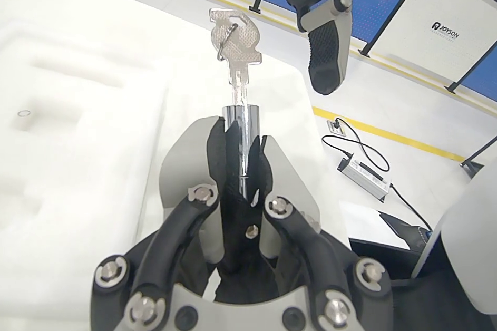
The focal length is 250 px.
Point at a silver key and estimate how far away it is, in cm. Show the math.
Location: (234, 39)
Edge pixels: (232, 10), (242, 105)
Size in the image = √((242 - 232)² + (105 - 10)²) = 96 px
Physical size ≈ 4.8 cm
Distance = focal length × physical size / size in the image = 250 × 4.8 / 96 = 12.5 cm
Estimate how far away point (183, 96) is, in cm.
39.4
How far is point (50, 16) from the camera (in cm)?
40.5
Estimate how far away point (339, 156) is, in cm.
146.2
